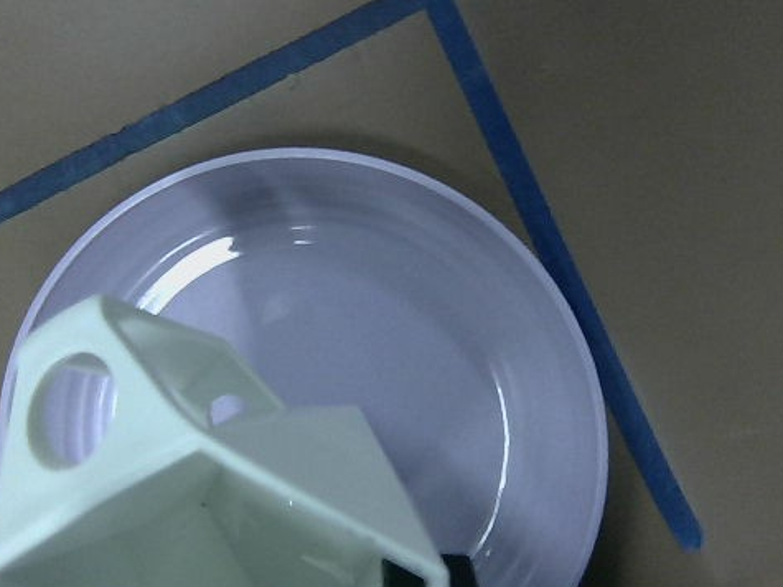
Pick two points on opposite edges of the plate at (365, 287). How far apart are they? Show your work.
True size ≈ 19.0 cm
Edge pixels: (124, 201), (603, 488)
Size in pixels = sqrt((603 - 124)^2 + (488 - 201)^2) = 558 px
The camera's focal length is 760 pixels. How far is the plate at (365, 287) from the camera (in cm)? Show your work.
Depth = focal length * true size / size in pixels = 760 * 19.0 / 558 = 25.9 cm
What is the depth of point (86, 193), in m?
0.275
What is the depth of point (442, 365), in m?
0.271
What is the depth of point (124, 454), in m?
0.170
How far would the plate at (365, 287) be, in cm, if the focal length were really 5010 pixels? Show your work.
Depth = focal length * true size / size in pixels = 5010 * 19.0 / 558 = 170.6 cm
